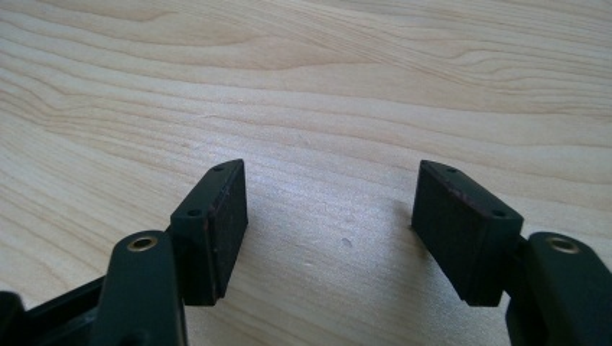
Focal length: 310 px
Looking at this photo, what's the depth of point (64,18)? Answer: 159 millimeters
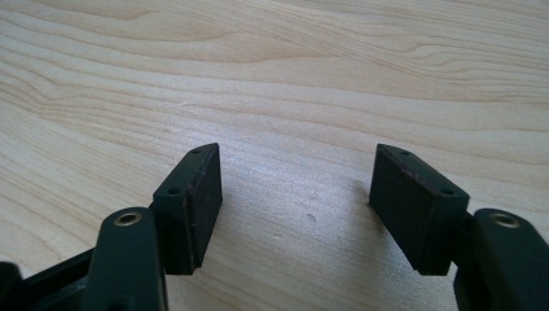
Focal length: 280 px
Looking at this photo, what's the depth of point (398,136)? Answer: 119 millimeters
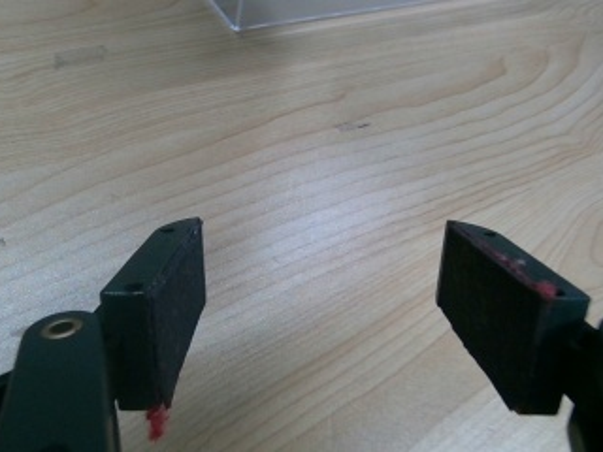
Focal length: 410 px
Looking at this photo, what's the depth of point (596,213)? Answer: 214 millimeters
